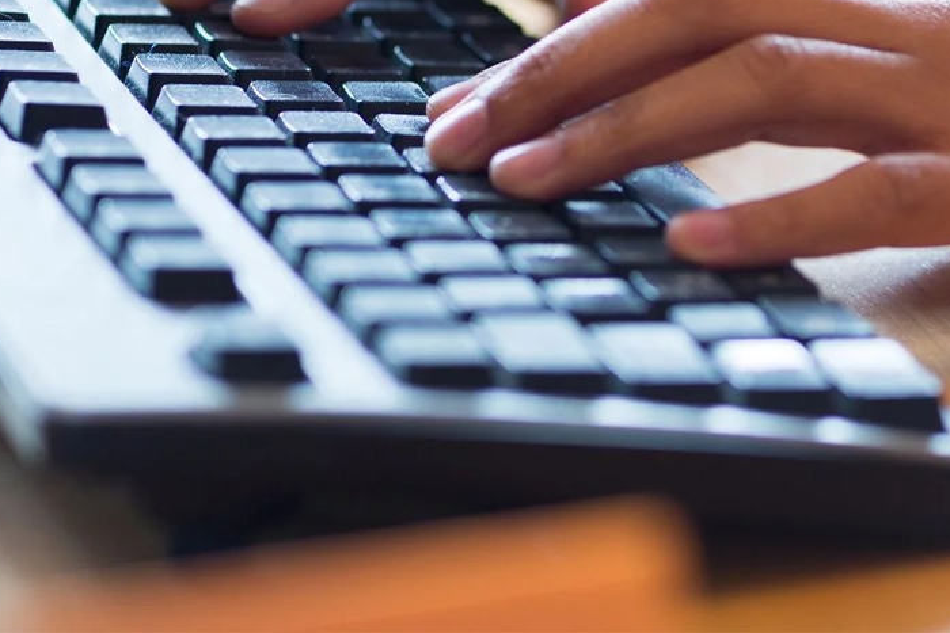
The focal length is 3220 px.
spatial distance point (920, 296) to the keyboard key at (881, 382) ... 2.5 inches.
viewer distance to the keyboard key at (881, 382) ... 16.7 inches.
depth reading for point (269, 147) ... 18.2 inches.
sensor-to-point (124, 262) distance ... 16.8 inches.
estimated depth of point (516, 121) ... 18.7 inches.
